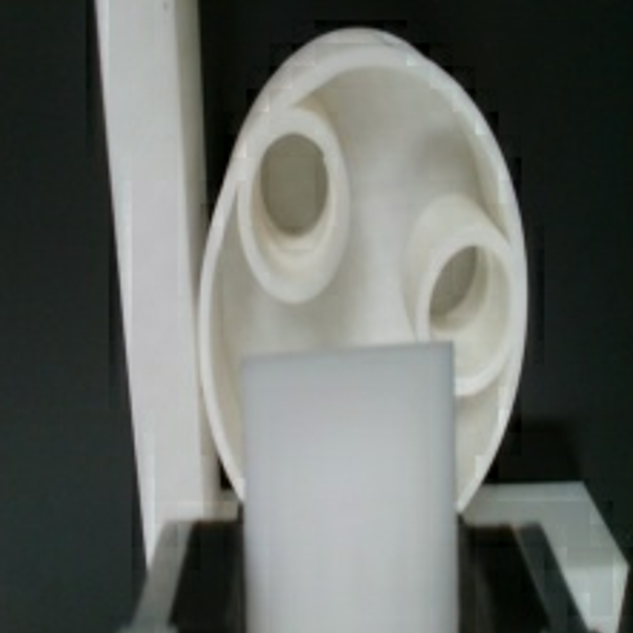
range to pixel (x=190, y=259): 13 cm.
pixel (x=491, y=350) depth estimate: 15 cm.
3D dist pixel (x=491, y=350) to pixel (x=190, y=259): 10 cm.
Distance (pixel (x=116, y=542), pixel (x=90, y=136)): 9 cm.
